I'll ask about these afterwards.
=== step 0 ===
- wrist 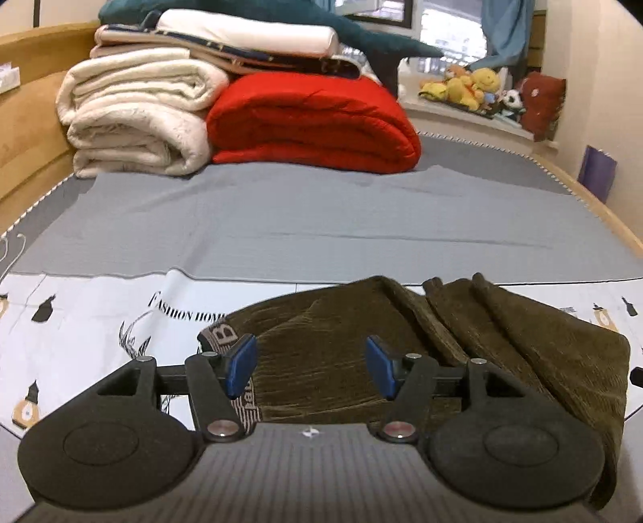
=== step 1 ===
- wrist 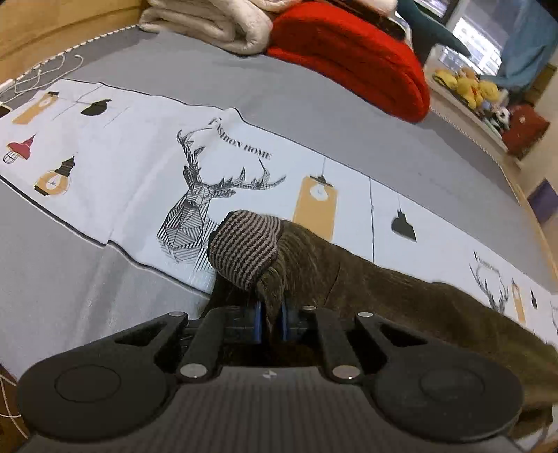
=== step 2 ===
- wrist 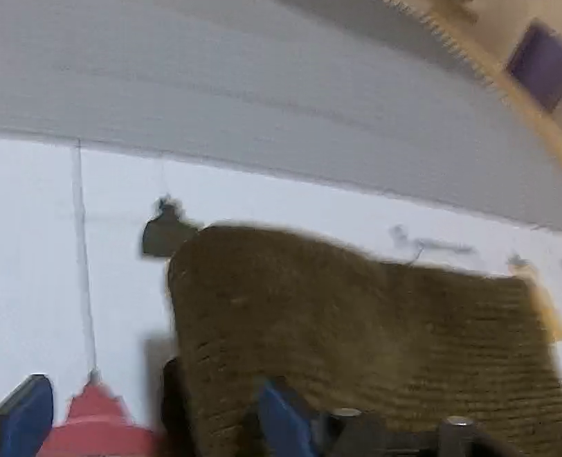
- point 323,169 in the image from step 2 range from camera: 20.9 in
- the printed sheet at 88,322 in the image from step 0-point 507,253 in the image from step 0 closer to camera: the printed sheet at 88,322 in the image from step 0
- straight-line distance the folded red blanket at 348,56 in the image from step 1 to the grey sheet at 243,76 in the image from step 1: 13.6 in
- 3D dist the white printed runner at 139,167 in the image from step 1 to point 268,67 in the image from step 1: 21.8 in
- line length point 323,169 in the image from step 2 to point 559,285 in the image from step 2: 15.1 in
